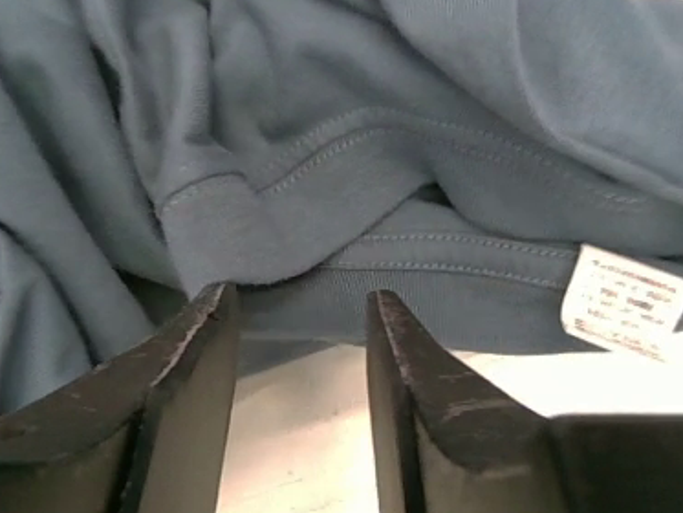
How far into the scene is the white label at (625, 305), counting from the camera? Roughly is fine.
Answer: I'd estimate 18 centimetres.
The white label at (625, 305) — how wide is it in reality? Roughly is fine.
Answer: Approximately 3 centimetres.
